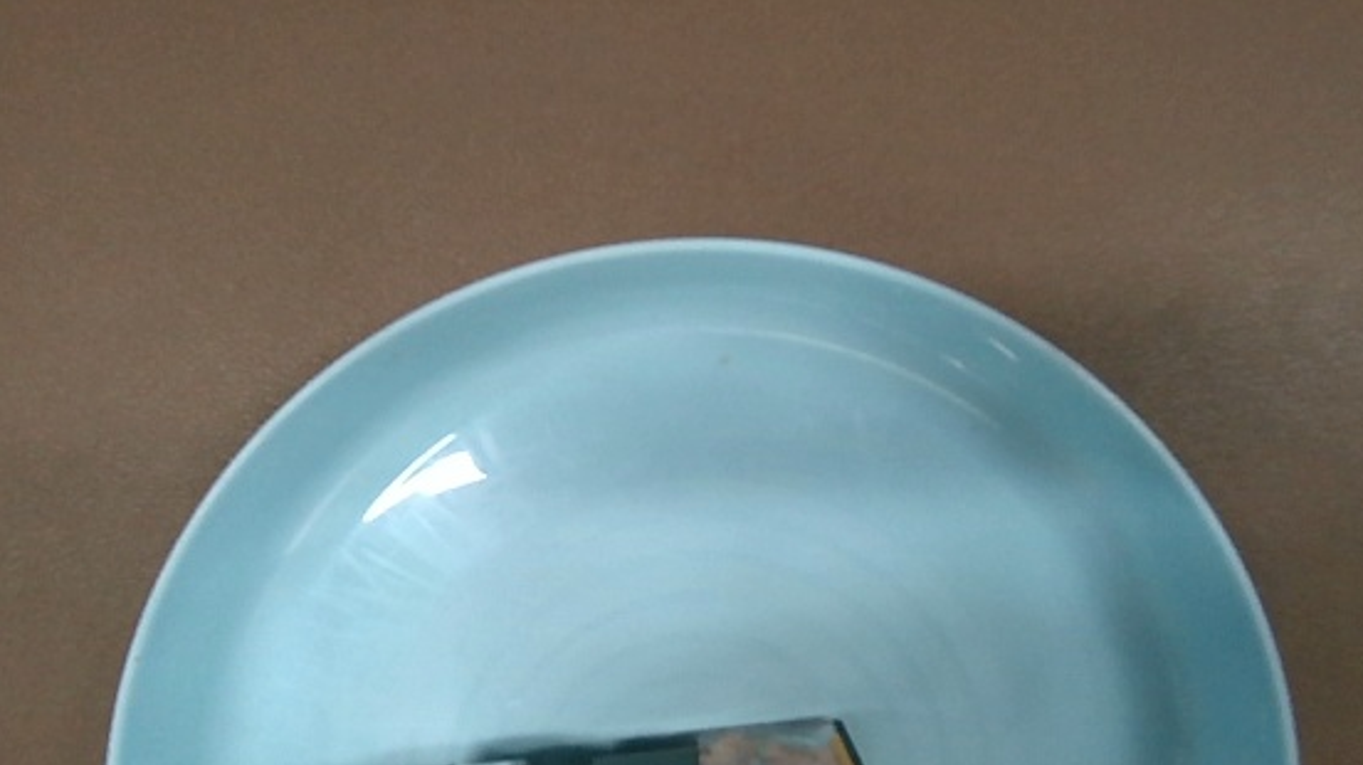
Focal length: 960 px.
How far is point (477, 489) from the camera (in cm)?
15.6
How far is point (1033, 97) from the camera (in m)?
0.16
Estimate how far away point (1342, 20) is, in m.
0.16
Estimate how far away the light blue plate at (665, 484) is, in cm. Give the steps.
Actual size ≈ 17.6 cm
Opposite edges: (127, 671), (1280, 671)
Size in pixels = 1280 - 127 = 1153 px
Distance from the camera = focal length × actual size / size in pixels = 960 × 17.6 / 1153 = 14.7 cm
